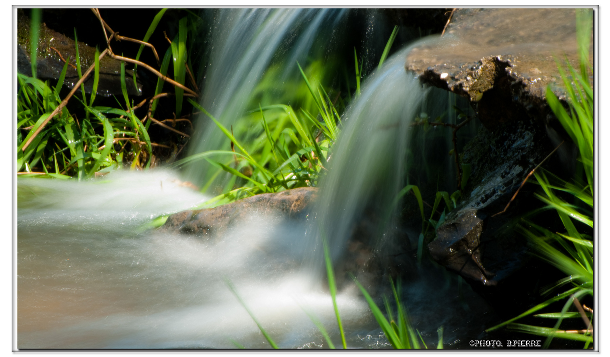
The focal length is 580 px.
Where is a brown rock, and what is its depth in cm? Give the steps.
Location: (500, 59)
Endpoints: (407, 69), (591, 49)
Apparent size = √((591 − 407)² + (69 − 49)²) = 185 px
Actual size ≈ 25.0 cm
Depth = focal length × actual size ÷ apparent size = 580 × 25.0 ÷ 185 = 78.4 cm
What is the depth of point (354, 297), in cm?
86.4
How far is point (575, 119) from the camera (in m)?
0.655
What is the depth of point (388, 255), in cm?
89.2
